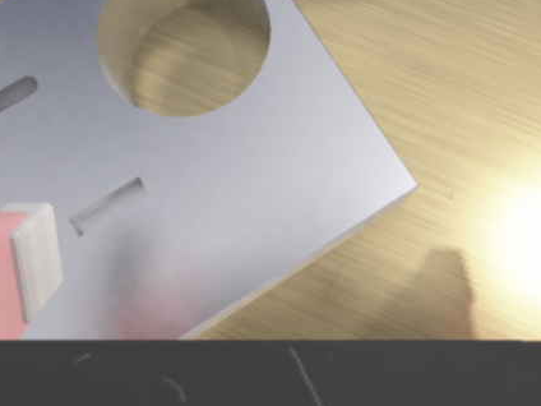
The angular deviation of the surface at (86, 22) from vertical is 90°.
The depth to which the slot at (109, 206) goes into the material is 0.5 centimetres.
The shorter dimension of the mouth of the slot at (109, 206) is 0.5 centimetres.
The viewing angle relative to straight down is 9°.
